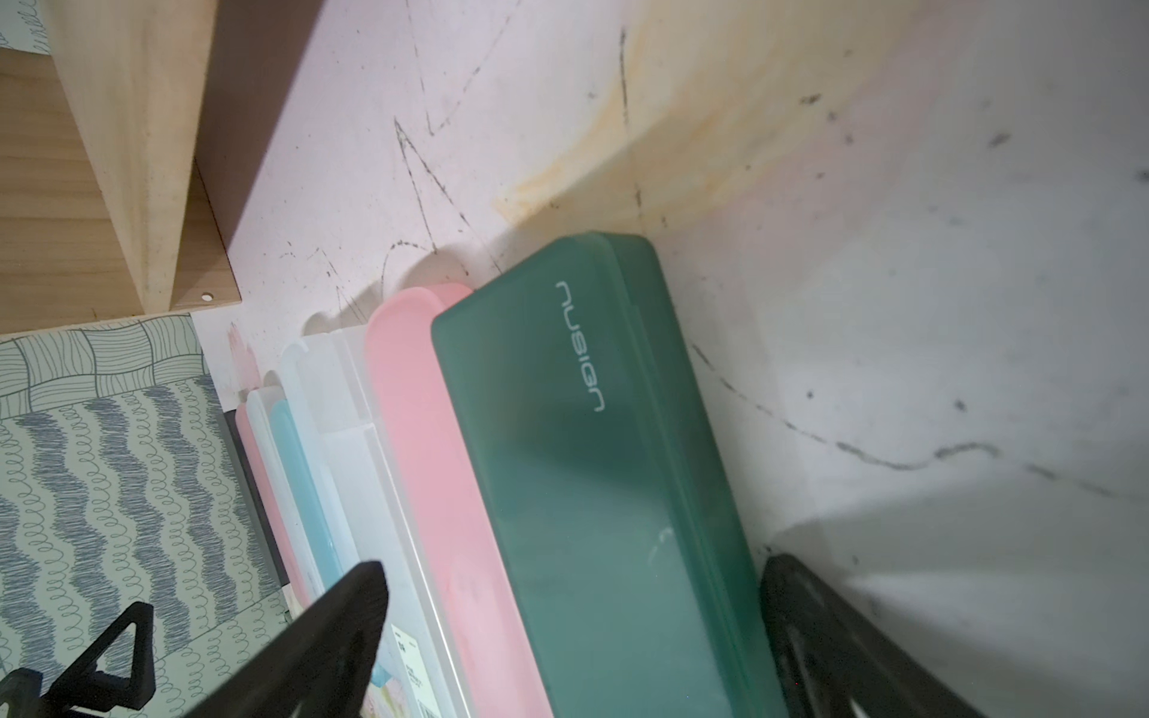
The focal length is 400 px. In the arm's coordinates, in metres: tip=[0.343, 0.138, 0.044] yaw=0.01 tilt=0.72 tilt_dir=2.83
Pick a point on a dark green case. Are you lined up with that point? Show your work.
Dark green case: at (590, 466)
Spot straight below the gripper: (581, 569)
Offset right in the image ≈ 0.002 m
Offset up in the image ≈ 0.027 m
Image right, in the arm's axes = (cos(yaw), sin(yaw)) = (cos(0.01), sin(0.01)) = (1.000, 0.010)
Image up, in the arm's axes = (-sin(yaw), cos(yaw)) = (-0.010, 1.000)
Move = offset right × image right + offset up × image up = 0.002 × (1.000, 0.010) + 0.027 × (-0.010, 1.000) = (0.002, 0.027) m
Target = tip + move = (0.343, 0.138) + (0.002, 0.027) = (0.345, 0.165) m
Distance to move = √(0.002² + 0.027²) = 0.027 m
Lined up (within 0.02 m)? 0.027 ≥ 0.02, so no
